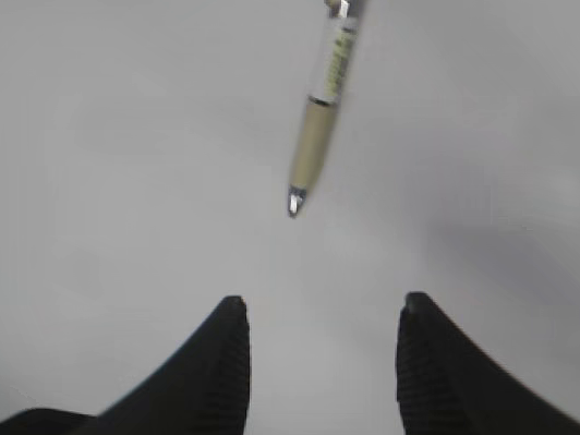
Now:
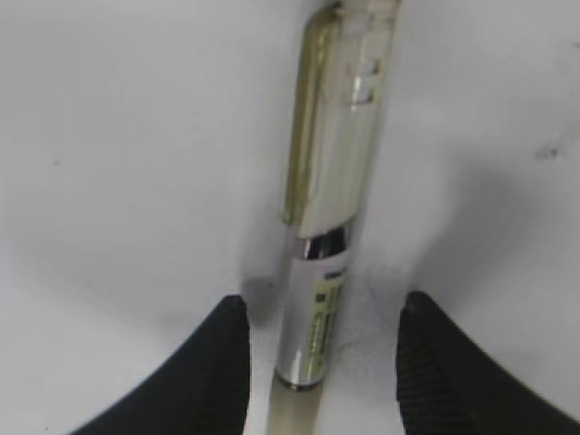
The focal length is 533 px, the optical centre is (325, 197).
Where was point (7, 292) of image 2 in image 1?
[174, 45]
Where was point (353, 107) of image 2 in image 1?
out of view
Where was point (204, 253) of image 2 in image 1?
[285, 28]
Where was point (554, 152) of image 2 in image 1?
out of view
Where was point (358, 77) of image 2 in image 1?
out of view
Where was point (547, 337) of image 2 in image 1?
[465, 104]
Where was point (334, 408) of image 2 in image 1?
[340, 145]
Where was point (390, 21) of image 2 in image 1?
out of view
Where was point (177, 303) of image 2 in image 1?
[264, 61]
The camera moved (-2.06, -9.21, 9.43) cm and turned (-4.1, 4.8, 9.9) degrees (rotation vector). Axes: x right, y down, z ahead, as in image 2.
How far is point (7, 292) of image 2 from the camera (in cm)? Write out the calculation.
Match in image 1: (174, 45)
Lens distortion: small
Without the rotation = (174, 45) rotated by (4.1, -4.8, -9.9) degrees = (92, 32)
Shift in y = 32 − 292 = -260 px
Pixels from centre = 32 − 197 = -165 px
Depth = (focal length × move down − pixels from centre × move ahead) ÷ shift = (533 × (-9.21) − (-165) × 9.43) ÷ (-260) = (-4908.93 − (-1555.95)) ÷ (-260) = -3352.98 ÷ (-260) = 12.9 cm
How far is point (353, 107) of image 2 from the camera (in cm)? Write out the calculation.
Match in image 1: out of view, so can't triangulate
Depth by eye ≈ 9.4 cm
